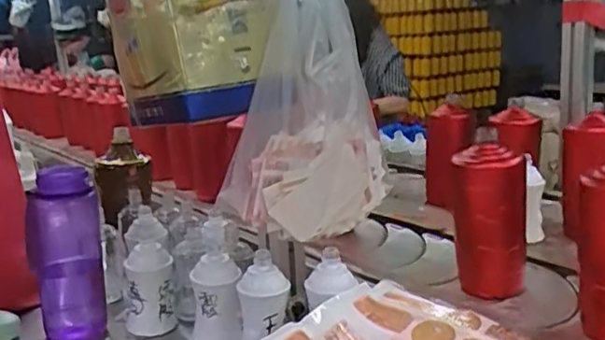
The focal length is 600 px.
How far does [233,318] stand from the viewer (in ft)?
2.15

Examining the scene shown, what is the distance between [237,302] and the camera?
2.149ft

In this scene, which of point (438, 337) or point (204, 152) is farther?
point (204, 152)

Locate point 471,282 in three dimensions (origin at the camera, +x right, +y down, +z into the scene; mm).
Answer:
(197, 131, 705)

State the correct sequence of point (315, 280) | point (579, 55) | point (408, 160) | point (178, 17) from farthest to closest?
1. point (408, 160)
2. point (579, 55)
3. point (315, 280)
4. point (178, 17)

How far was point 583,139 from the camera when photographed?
859 mm

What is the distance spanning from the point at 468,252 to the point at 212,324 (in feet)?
1.00

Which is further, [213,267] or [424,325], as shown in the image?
[213,267]

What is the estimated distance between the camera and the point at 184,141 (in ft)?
3.52

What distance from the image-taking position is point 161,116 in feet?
1.95

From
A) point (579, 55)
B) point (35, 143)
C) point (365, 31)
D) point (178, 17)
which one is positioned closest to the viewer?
point (178, 17)

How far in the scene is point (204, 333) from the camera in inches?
26.20

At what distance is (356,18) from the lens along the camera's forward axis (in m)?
2.04

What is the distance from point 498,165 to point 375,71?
155.6 centimetres

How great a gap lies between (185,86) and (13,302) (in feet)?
1.30

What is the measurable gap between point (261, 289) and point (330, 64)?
241mm

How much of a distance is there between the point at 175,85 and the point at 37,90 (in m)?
1.36

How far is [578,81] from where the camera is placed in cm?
107.1

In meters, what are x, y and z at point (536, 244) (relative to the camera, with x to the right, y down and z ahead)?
(0.325, 0.103, 0.840)

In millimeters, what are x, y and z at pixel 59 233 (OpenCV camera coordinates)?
(-281, 73, 697)

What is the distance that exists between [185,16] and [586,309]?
1.635 feet

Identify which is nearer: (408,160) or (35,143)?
(408,160)

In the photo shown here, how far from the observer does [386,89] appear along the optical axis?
224.5 cm
